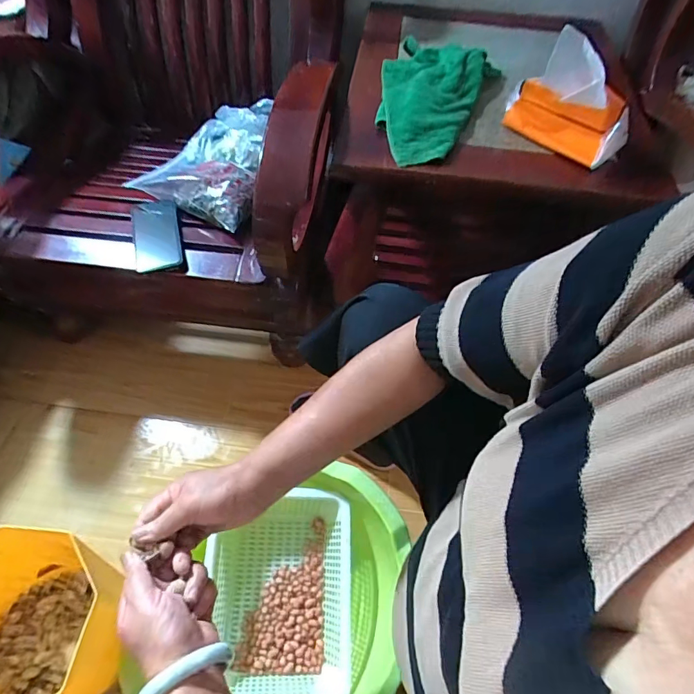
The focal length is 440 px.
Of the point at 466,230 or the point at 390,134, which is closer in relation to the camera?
the point at 390,134

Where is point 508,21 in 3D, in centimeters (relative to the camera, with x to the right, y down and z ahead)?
(32.6, -65.9, 88.4)

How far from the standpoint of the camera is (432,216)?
0.953 meters

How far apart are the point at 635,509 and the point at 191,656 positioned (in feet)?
1.057

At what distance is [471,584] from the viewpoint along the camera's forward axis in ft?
0.918

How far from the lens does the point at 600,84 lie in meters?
0.552

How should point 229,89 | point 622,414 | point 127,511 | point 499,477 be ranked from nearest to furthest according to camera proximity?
1. point 622,414
2. point 499,477
3. point 127,511
4. point 229,89

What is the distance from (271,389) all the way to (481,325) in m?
0.675

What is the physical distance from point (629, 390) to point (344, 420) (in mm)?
244

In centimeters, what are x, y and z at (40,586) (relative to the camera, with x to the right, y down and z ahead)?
(-44.4, 34.8, 63.4)

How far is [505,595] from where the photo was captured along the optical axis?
252 millimetres

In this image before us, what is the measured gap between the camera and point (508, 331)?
0.316 metres

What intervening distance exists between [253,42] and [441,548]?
1115mm

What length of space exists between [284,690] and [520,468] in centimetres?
61.0

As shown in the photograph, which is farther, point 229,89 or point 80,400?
point 229,89

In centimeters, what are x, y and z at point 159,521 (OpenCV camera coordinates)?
(-17.5, 16.3, 40.6)

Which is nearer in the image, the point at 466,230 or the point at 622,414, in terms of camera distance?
the point at 622,414

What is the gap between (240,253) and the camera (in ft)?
2.489

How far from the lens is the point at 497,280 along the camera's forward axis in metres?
0.365

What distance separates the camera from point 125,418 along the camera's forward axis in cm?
90.5

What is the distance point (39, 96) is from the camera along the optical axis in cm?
98.1

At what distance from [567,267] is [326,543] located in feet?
2.058

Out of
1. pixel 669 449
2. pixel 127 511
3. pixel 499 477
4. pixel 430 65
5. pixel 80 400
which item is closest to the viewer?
pixel 669 449
